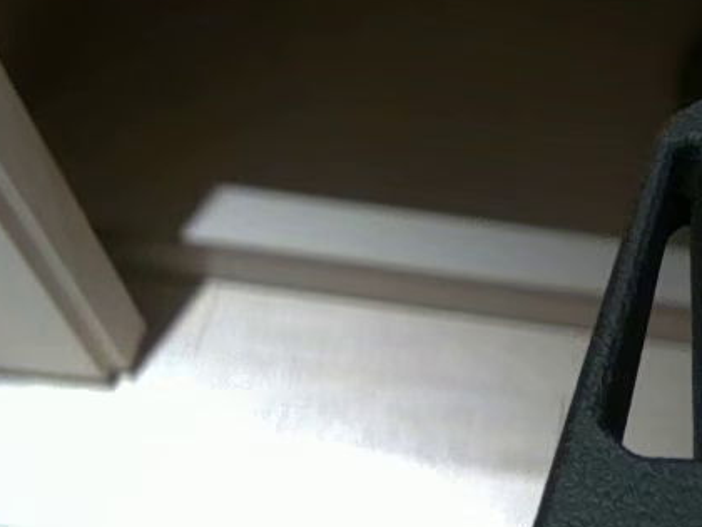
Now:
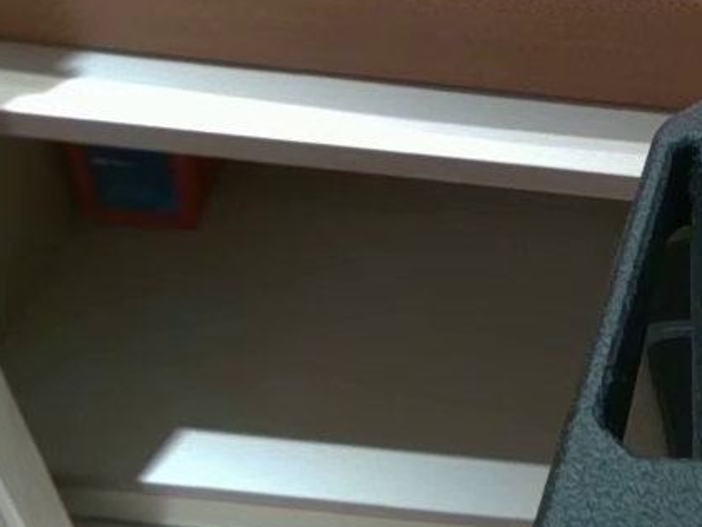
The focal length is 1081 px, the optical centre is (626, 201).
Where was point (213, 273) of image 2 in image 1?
[247, 31]
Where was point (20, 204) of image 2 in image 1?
out of view
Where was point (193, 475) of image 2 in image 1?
[236, 232]
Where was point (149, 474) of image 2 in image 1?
[192, 228]
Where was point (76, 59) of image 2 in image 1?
out of view
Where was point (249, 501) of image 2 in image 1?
[291, 259]
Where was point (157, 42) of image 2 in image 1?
out of view
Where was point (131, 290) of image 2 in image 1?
[165, 45]
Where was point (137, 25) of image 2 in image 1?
out of view
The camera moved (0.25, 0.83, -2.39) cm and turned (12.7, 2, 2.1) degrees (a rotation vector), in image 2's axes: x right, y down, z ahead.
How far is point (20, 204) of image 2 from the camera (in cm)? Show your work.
Same point in image 1: out of view, so can't triangulate
Depth: about 87.9 cm
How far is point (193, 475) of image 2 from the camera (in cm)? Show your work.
Same point in image 1: (236, 232)
Lens distortion: small
Corrected for the turn = (236, 232) rotated by (-12.7, -2, -2.1) degrees = (185, 495)
Disparity in y = 495 - 475 = 20 px
Pixels from centre = 495 - 201 = 294 px
Depth = (focal length * move down - pixels from centre * move ahead) / disparity = (1081 * 0.83 - 294 * (-2.39)) / 20 = (897.23 - (-702.66)) / 20 = 1599.89 / 20 = 80.0 cm
